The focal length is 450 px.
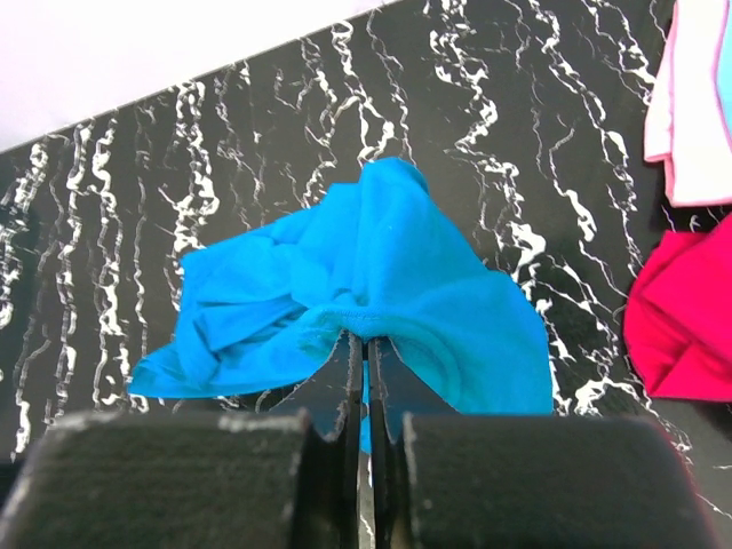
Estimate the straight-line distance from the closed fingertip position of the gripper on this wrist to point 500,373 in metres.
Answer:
0.053

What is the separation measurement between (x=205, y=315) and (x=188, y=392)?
0.077 m

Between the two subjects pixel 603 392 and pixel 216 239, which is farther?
pixel 216 239

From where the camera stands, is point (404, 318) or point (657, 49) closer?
point (404, 318)

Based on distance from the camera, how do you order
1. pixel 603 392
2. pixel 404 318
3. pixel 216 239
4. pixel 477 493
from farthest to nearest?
pixel 216 239 → pixel 603 392 → pixel 404 318 → pixel 477 493

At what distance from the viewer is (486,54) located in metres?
0.486

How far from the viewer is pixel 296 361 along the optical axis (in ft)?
1.287

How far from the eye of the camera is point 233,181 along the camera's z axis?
512 mm

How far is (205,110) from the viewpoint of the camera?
56.3cm

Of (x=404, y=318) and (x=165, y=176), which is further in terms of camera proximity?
(x=165, y=176)

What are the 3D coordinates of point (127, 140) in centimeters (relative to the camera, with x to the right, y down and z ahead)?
(-31.8, -18.2, 58.0)

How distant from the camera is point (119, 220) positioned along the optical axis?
21.10 inches

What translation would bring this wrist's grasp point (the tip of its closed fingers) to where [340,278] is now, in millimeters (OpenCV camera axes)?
(-23, -20, 221)

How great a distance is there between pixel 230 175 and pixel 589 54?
407 millimetres

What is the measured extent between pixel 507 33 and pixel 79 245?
55.6 centimetres

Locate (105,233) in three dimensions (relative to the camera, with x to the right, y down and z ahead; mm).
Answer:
(-318, -55, 534)

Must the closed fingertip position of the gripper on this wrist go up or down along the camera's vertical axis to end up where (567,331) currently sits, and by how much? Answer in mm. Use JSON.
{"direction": "down", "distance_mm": 24}

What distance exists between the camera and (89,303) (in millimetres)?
504

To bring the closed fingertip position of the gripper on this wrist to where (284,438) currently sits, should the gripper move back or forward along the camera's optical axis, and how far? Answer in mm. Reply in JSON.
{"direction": "back", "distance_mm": 115}

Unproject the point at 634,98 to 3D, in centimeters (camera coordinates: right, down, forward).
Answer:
(25.4, -17.4, 42.7)

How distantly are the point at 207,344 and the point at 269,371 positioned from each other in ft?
0.244

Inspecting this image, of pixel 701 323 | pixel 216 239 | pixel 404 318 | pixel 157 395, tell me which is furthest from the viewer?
pixel 216 239

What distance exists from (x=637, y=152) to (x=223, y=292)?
16.05 inches

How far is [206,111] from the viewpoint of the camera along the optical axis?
0.562 m

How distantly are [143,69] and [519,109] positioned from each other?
465mm

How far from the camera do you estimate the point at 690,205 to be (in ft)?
1.163

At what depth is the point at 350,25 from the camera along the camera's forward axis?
0.551m
